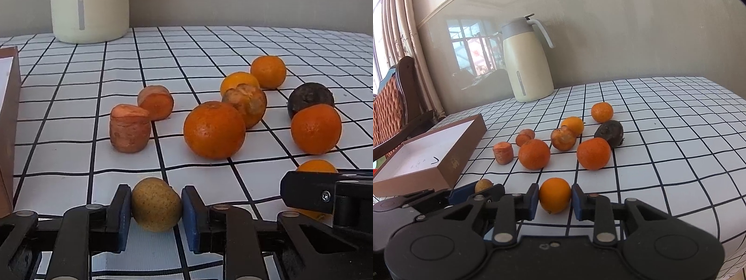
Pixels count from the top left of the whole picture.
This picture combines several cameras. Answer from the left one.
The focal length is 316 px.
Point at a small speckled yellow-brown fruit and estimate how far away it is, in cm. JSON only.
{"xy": [155, 204], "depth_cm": 13.3}
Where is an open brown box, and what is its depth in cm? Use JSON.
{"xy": [1, 163], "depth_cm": 15.7}
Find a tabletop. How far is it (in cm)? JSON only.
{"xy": [241, 45], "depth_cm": 47.7}
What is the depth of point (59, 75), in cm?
36.4
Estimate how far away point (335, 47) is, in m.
0.496
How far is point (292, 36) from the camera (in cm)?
54.7
